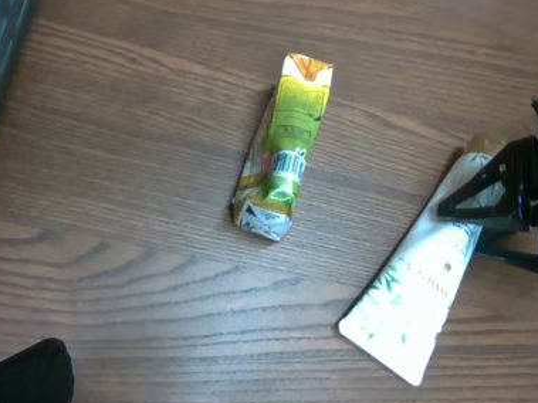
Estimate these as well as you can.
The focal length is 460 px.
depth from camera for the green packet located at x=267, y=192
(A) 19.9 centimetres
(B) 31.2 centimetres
B
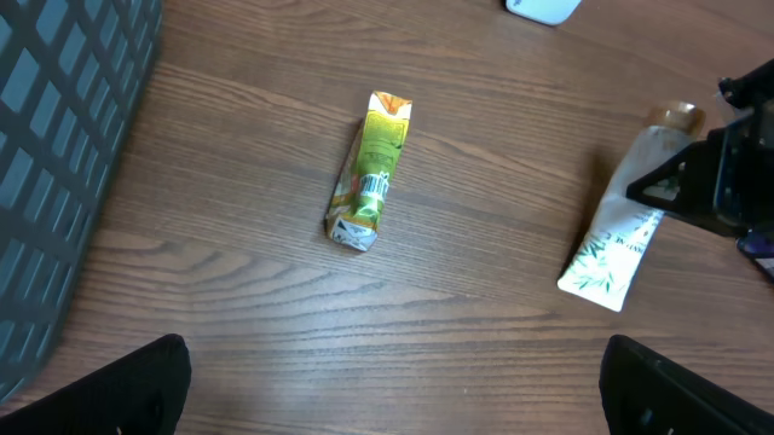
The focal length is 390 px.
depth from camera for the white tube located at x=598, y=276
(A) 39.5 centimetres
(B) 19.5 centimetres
A
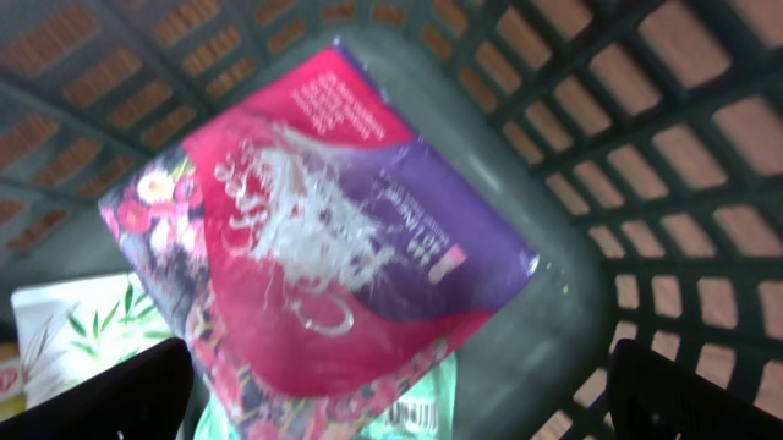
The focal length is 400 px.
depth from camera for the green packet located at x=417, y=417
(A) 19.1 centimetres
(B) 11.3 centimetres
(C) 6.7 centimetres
A
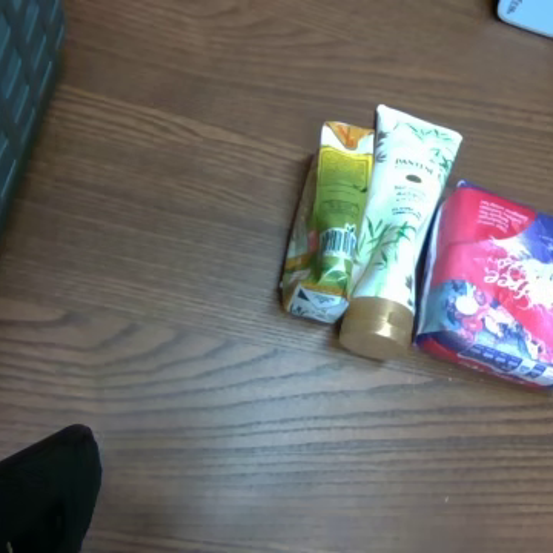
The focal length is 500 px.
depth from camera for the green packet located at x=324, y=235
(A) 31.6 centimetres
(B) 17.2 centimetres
A
